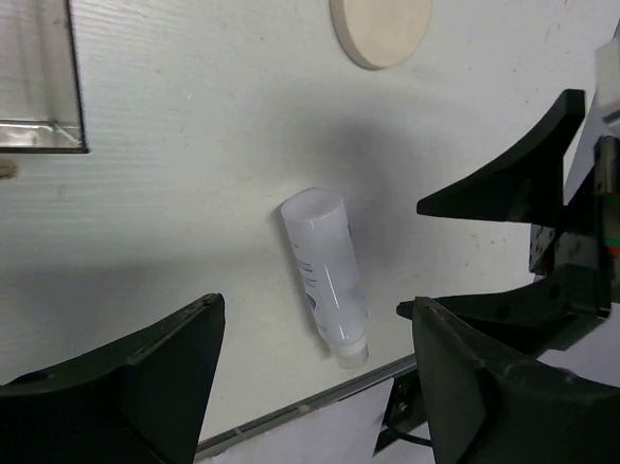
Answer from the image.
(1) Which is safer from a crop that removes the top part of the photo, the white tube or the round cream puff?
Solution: the white tube
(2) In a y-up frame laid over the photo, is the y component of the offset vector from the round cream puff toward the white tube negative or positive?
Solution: negative
